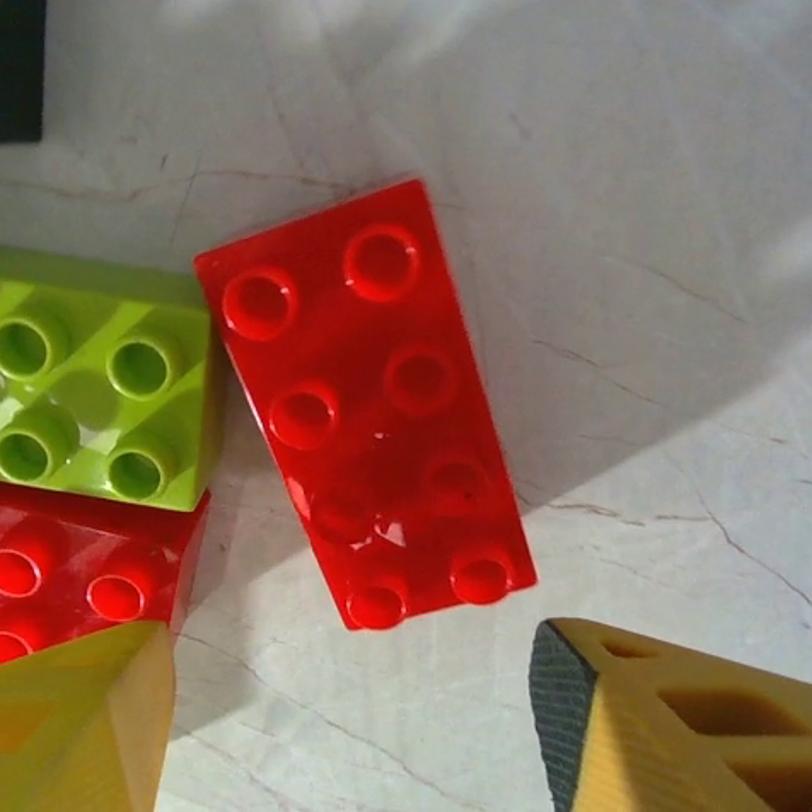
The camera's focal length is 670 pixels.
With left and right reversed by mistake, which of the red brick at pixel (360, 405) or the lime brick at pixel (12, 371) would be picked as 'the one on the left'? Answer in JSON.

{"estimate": "the red brick"}

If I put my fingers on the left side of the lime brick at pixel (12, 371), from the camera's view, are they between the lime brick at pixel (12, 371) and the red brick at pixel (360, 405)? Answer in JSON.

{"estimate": "no"}

